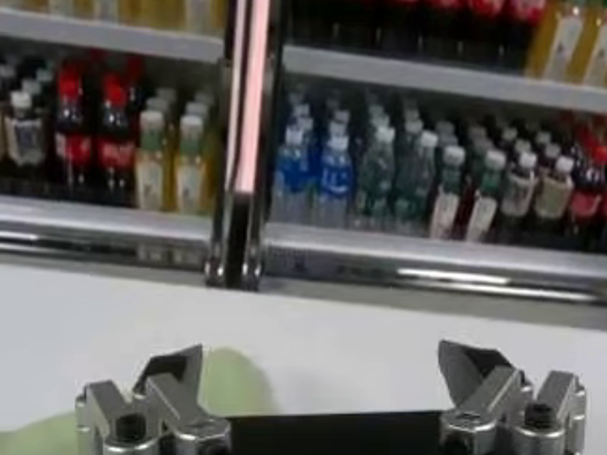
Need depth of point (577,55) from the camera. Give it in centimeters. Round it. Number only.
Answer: 108
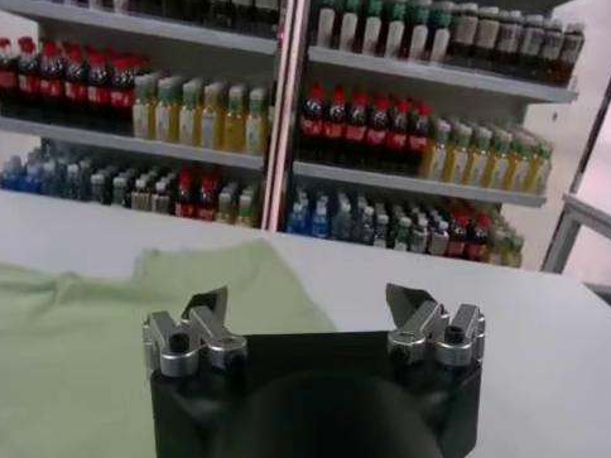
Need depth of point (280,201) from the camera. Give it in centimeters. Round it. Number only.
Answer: 139
